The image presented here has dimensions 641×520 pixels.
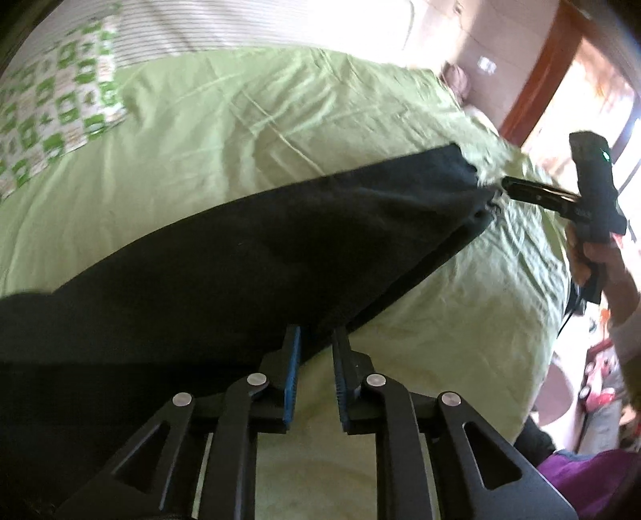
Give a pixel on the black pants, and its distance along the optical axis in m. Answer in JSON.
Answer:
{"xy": [240, 272], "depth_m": 0.143}

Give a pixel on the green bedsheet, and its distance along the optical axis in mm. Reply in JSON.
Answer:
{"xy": [421, 380], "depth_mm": 165}

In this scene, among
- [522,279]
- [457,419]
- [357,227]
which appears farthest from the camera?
[522,279]

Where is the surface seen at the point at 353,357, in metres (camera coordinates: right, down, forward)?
(0.015, 0.035, 0.092)

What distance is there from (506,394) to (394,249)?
176 mm

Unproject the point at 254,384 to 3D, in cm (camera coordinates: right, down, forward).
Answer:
(-2.0, 3.9, 7.4)

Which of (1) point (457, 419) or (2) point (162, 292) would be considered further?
(2) point (162, 292)

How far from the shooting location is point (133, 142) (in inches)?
8.52

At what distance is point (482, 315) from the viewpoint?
0.19 meters

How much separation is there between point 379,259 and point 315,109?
0.893 ft

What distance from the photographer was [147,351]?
0.362 ft

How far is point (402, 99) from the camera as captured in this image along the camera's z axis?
388 millimetres

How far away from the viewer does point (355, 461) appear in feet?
0.42

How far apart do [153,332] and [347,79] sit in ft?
1.71

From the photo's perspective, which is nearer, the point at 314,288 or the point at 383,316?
the point at 314,288

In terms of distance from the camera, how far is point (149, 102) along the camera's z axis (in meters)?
0.24

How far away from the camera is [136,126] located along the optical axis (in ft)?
0.74

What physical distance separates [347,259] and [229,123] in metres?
0.26

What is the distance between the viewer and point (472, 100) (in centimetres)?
120.3
